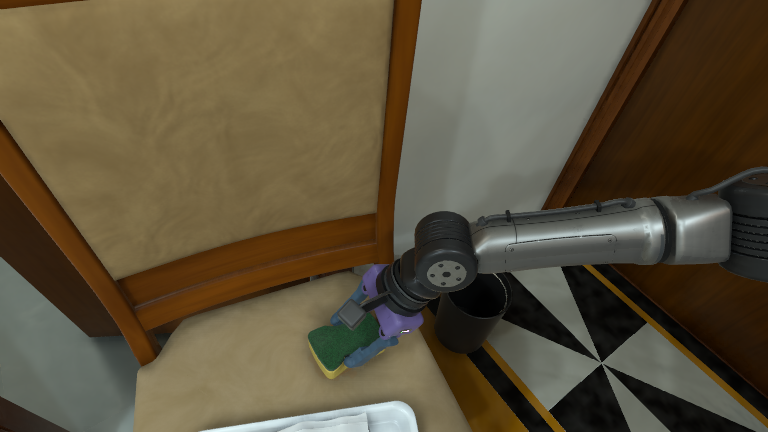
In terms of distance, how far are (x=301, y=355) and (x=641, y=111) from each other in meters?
0.96

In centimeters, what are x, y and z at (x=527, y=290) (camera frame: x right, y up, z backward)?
(41.1, -21.3, -120.5)

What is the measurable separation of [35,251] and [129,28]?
0.65 metres

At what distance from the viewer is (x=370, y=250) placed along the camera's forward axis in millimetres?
640

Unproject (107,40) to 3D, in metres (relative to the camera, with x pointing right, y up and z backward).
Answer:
(-0.214, 0.136, -0.325)

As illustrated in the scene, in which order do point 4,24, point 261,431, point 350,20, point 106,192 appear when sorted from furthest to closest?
point 261,431 > point 106,192 > point 350,20 > point 4,24

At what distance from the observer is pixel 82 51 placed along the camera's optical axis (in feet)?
1.06

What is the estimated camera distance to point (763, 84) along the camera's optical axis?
0.81m

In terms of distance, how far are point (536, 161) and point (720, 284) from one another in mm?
530

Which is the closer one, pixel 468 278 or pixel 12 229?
pixel 468 278

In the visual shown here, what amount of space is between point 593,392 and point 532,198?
1.795 feet

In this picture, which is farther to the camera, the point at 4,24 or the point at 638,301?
the point at 638,301

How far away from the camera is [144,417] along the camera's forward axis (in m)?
0.53

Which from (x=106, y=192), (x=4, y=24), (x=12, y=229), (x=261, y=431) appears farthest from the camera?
(x=12, y=229)

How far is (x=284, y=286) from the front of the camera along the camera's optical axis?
92.9cm

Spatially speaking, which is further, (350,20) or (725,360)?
(725,360)

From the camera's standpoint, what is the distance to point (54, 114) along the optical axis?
342 mm

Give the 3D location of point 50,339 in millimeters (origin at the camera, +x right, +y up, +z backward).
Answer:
(-815, -302, -1027)

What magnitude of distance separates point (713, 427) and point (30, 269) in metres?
1.52

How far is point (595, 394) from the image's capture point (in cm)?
102.6

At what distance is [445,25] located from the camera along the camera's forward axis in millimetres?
588

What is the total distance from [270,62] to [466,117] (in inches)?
18.32

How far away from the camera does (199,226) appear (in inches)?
19.33
